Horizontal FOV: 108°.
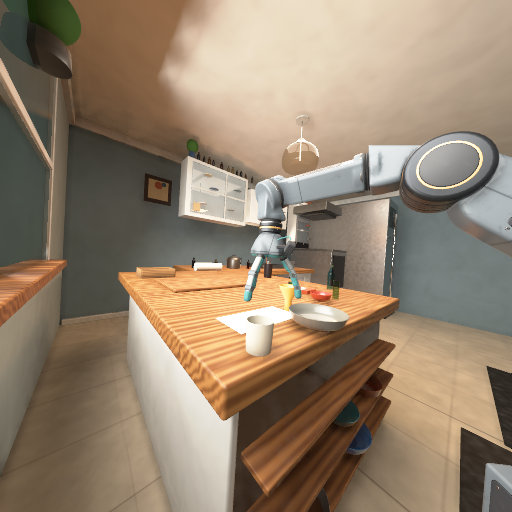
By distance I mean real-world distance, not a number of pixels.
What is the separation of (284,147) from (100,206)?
308.7 centimetres

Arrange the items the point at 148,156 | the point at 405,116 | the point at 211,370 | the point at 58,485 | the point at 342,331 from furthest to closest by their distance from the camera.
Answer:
1. the point at 148,156
2. the point at 405,116
3. the point at 58,485
4. the point at 342,331
5. the point at 211,370

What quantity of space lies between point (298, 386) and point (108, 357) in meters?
1.977

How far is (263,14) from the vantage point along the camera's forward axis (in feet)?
4.560

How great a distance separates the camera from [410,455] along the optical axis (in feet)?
3.816

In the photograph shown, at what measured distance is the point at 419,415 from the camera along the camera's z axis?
4.836 ft

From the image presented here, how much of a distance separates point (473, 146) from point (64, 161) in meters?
3.657

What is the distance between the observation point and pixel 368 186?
1.148 feet

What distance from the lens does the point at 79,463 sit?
1.010m

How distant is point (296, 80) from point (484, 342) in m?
4.715

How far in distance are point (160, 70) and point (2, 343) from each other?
2523 millimetres

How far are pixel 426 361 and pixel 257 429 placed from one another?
236.8 cm

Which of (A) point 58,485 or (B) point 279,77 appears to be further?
(B) point 279,77

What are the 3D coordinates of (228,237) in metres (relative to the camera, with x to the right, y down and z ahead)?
(-0.664, -0.447, 4.469)

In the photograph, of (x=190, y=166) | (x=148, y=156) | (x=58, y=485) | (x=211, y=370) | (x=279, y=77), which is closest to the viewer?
(x=211, y=370)

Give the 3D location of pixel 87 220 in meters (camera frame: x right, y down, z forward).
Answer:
(-2.542, -0.536, 2.792)

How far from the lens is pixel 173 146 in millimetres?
3276

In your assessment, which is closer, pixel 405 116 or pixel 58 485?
pixel 58 485

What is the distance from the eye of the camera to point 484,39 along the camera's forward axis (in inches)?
57.34

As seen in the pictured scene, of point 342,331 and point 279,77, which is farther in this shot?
point 279,77

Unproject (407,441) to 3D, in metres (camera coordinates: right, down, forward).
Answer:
(1.026, 1.256, 1.253)

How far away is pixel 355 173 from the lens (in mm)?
343

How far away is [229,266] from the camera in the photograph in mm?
3109
